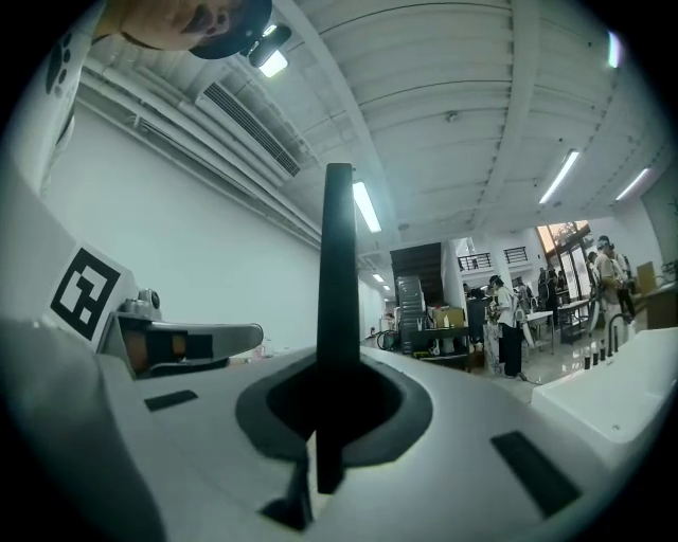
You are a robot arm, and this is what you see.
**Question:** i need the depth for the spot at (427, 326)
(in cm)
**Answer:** ~310.6 cm

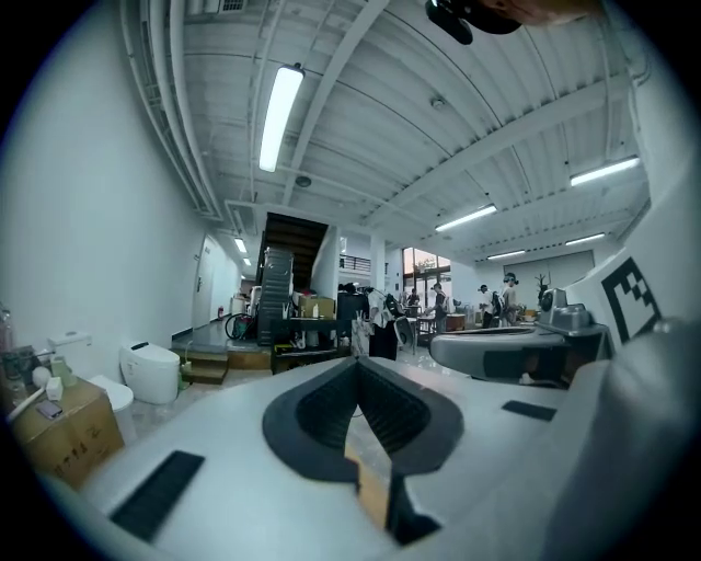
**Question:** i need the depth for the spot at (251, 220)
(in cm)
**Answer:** ~319.5 cm

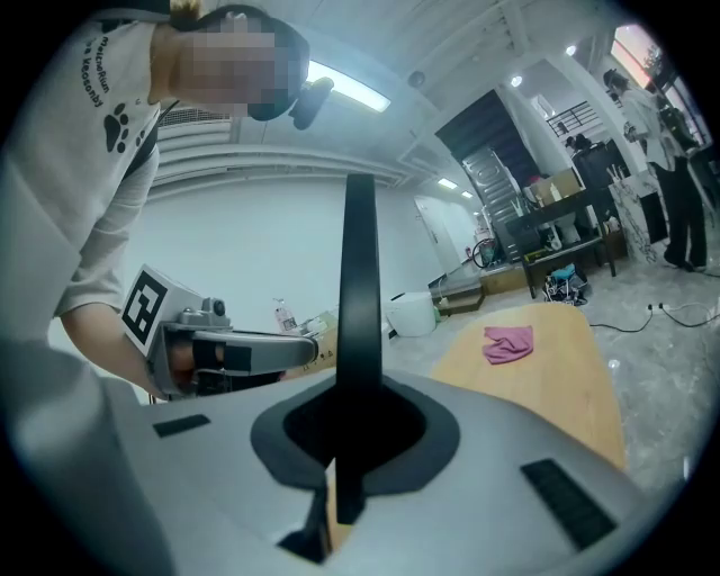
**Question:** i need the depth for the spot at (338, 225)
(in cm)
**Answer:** ~218.6 cm

